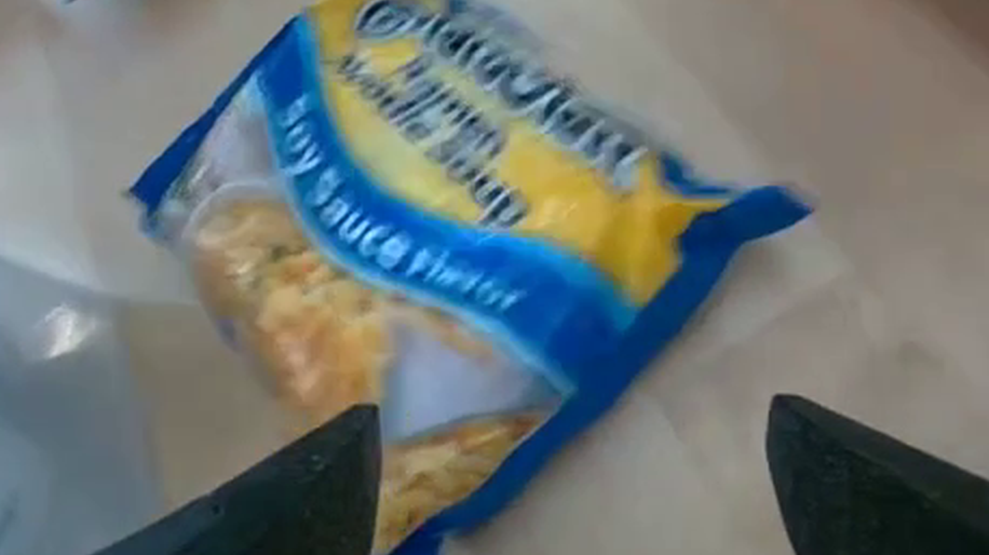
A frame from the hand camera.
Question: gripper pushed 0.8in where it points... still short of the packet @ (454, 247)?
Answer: Yep.

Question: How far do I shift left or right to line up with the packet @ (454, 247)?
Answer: Left: 2.2cm.

